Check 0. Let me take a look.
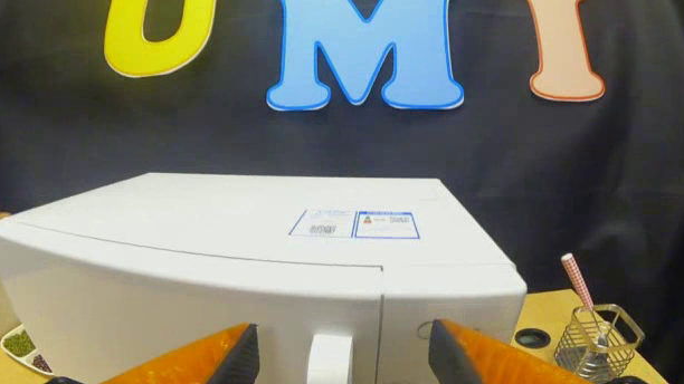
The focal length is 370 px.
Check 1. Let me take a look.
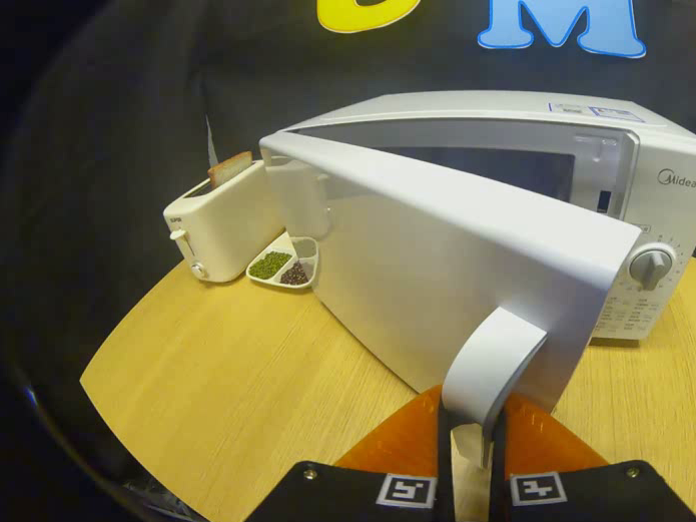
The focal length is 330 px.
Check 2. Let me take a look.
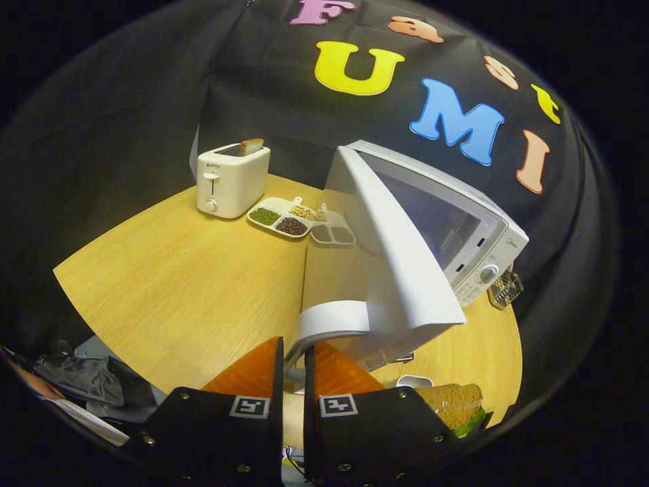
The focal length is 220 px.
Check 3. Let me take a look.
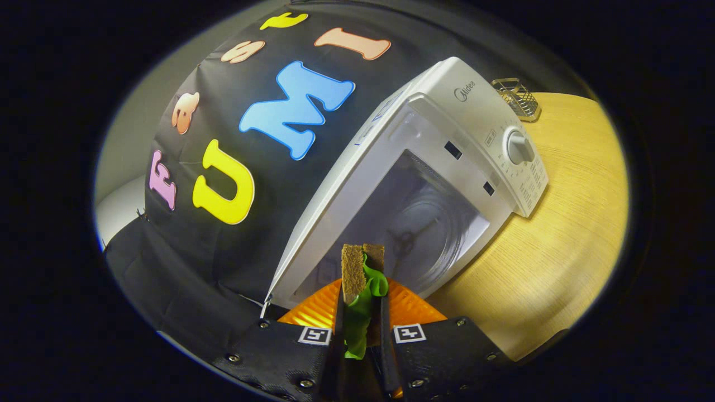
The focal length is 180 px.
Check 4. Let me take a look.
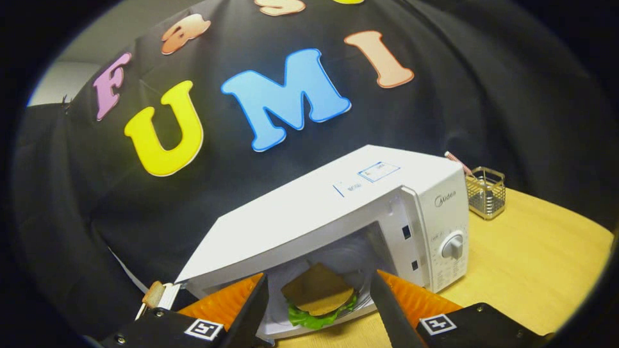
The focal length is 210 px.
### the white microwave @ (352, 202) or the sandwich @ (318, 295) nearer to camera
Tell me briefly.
the white microwave

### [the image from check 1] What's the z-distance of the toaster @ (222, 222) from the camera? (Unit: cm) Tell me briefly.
About 53.1 cm from the camera.

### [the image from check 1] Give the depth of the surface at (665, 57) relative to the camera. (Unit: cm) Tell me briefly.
26.9 cm.

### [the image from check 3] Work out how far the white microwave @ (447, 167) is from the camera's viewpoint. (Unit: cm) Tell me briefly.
The depth is 15.6 cm.

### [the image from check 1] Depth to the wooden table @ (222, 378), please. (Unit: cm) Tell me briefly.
38.9 cm.

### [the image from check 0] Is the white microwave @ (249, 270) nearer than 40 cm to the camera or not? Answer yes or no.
Yes

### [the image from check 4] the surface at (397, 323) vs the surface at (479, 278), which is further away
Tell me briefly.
Farther: the surface at (479, 278)

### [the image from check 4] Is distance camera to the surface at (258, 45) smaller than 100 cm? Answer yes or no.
Yes

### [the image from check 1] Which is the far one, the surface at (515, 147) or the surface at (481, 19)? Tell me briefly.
The surface at (481, 19) lies farther out.

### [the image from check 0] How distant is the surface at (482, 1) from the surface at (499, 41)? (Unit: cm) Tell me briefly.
9.4 cm or so.

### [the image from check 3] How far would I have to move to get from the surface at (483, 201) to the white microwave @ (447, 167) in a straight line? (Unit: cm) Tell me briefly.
They're about 8.1 cm apart.

